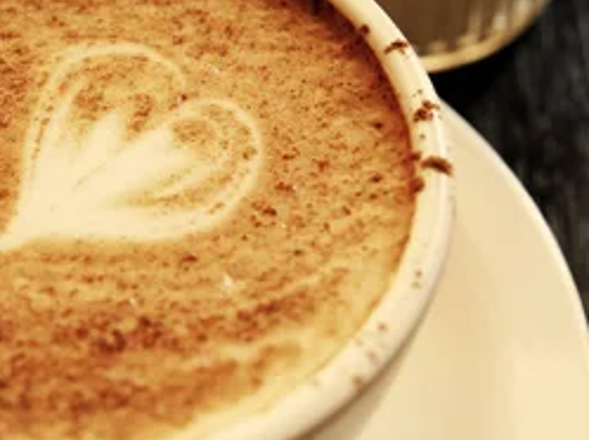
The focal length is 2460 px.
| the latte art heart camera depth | 32.7 centimeters. |
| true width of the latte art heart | 2.7 centimeters. |
